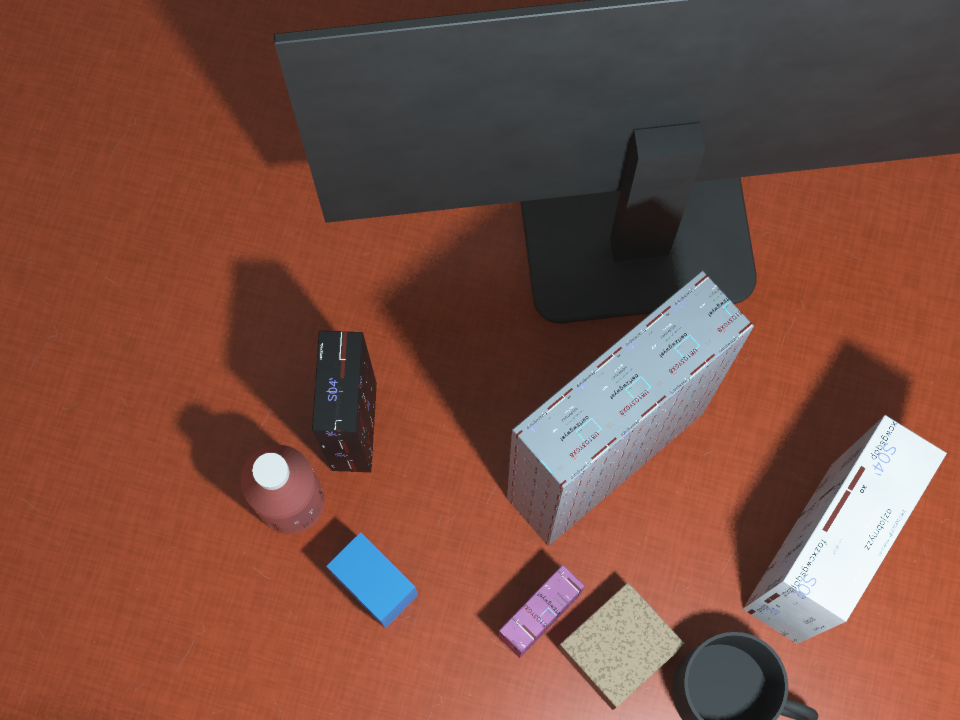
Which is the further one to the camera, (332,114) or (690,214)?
(690,214)

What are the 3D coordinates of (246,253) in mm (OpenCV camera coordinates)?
(-231, -105, 1605)

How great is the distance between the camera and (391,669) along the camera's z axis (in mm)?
1502

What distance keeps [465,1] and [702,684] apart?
2.379ft

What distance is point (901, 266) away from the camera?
62.98 inches

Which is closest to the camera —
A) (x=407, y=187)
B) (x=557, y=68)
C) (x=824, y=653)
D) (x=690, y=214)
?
(x=557, y=68)

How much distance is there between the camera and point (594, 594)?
151.9 centimetres

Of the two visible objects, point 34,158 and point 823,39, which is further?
point 34,158

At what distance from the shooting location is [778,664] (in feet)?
4.633

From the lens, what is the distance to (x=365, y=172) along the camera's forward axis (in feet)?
4.471

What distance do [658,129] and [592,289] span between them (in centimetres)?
27.8

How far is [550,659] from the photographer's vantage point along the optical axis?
1.504 metres

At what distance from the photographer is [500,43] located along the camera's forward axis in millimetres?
1155

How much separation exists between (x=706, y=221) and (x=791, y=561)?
400 millimetres

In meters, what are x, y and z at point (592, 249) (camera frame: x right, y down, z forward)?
(0.110, -0.108, 1.595)

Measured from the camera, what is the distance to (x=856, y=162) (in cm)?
147.6

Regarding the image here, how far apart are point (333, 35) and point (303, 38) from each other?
0.021 meters

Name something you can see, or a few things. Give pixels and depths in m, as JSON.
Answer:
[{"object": "box", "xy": [845, 532], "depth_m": 1.317}]
